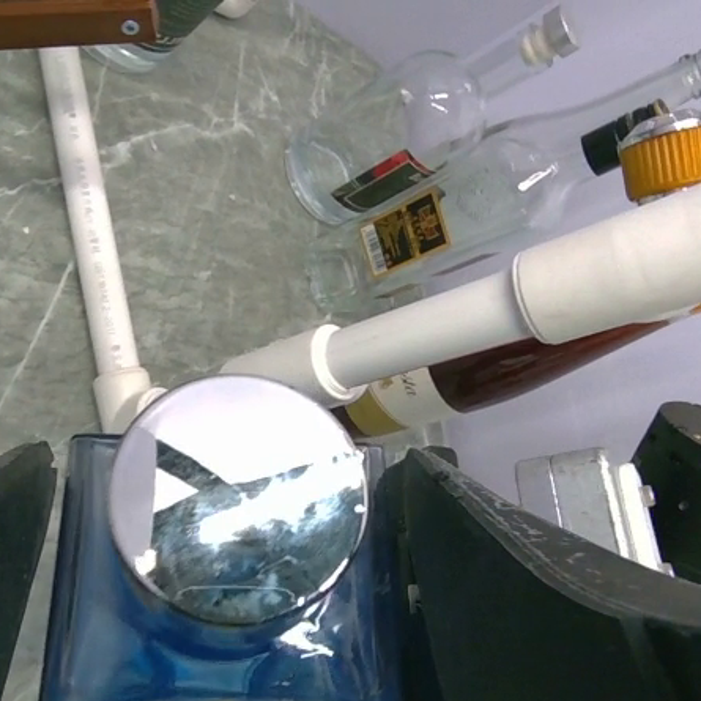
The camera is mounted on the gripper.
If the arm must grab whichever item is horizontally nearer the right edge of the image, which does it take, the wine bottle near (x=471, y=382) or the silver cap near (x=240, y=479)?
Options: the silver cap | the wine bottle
the wine bottle
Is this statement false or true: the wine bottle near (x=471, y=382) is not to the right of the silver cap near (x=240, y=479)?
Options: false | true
false
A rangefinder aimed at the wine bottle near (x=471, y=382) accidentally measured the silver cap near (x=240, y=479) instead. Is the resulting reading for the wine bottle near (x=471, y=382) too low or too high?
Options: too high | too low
too low
